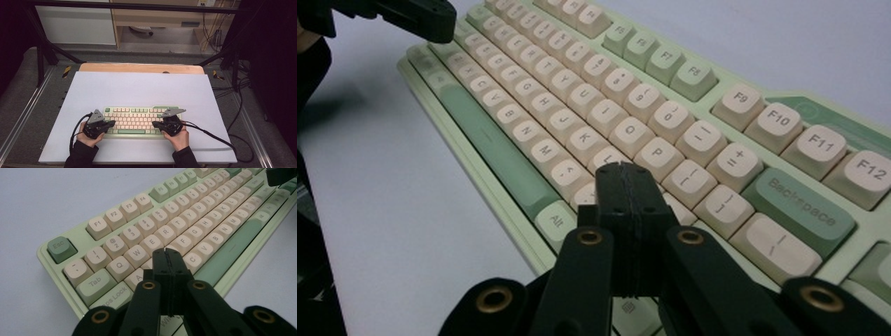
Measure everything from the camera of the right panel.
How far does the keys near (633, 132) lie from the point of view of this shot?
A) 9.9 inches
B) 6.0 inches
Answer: B
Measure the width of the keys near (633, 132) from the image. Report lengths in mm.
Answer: 17 millimetres.
